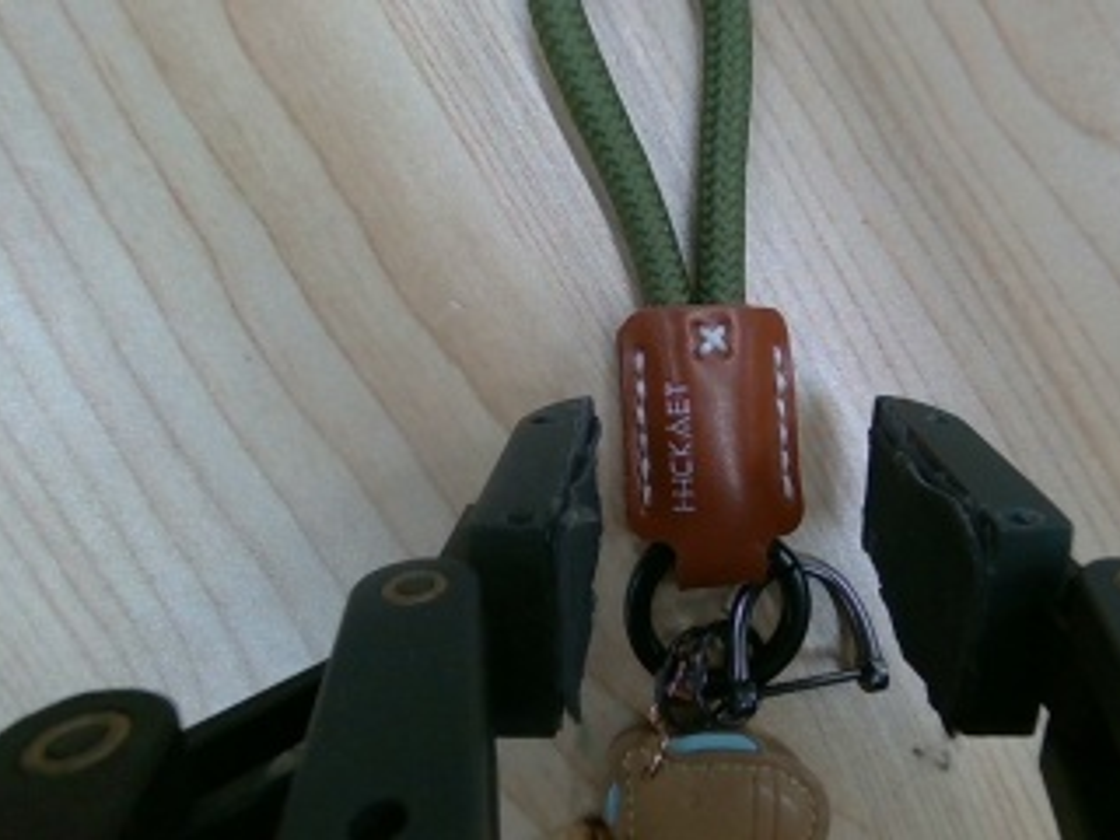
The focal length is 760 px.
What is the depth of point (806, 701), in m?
0.121
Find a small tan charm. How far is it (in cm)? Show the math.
Pixel: (715, 792)
Edge pixels: (610, 780), (813, 780)
Size in pixels = 813 − 610 = 203 px
Actual size ≈ 3.1 cm
Distance = focal length × actual size ÷ size in pixels = 760 × 3.1 ÷ 203 = 11.6 cm
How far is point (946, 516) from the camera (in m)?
0.074
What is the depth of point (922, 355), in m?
0.120
